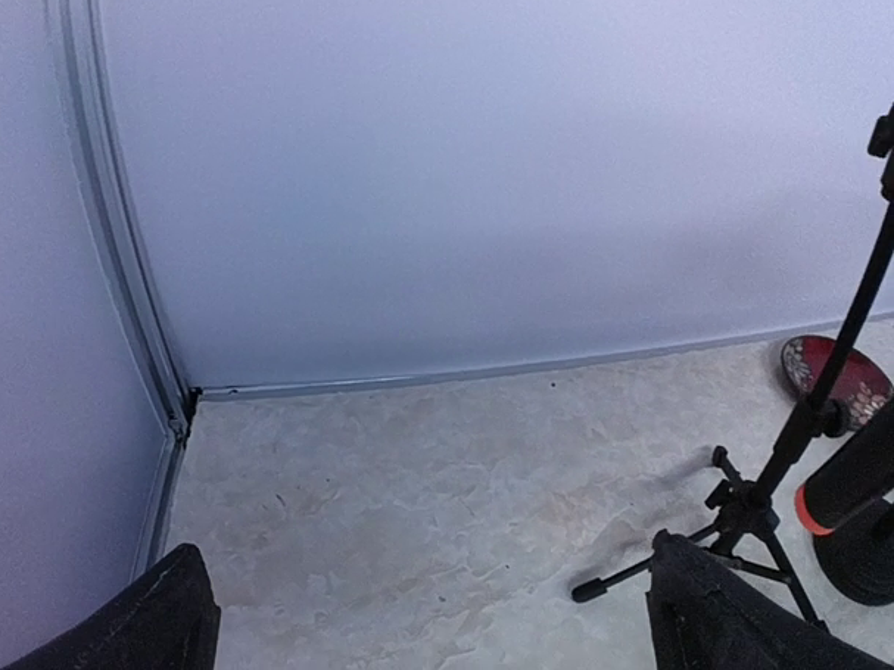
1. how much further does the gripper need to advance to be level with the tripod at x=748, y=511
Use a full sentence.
In the pointing direction, the distance still to close between the jaws and the tripod at x=748, y=511 is 118 millimetres.
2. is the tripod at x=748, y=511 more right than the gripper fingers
Yep.
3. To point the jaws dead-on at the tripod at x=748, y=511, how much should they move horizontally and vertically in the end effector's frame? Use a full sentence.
Aligning the claw with the tripod at x=748, y=511 in the gripper frame takes 198 millimetres right and 134 millimetres down.
